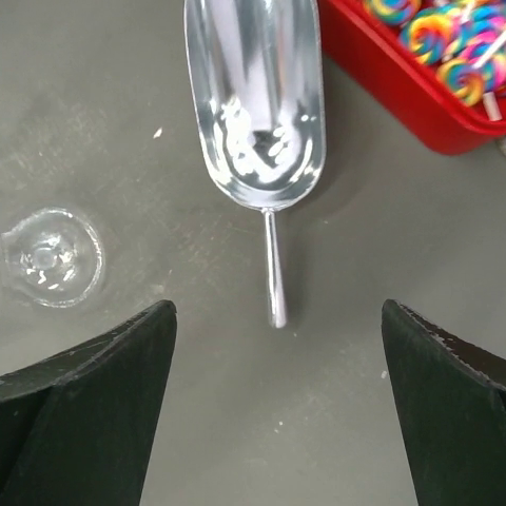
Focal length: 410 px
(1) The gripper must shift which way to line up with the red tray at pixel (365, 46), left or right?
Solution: right
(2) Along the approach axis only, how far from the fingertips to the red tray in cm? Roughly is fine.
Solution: 11 cm
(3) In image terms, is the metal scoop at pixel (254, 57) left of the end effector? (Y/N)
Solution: Y
